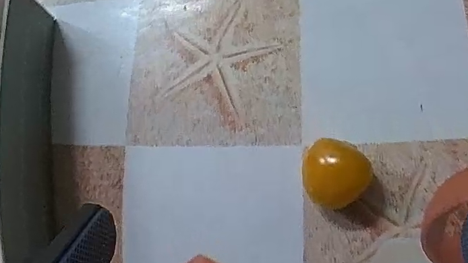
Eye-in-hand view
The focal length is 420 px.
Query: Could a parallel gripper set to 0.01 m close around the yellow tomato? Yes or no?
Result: no
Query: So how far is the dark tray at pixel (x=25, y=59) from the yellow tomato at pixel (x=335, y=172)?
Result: Just about 0.123 m.
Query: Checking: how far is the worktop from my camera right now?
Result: It's roughly 0.152 m from the lens.
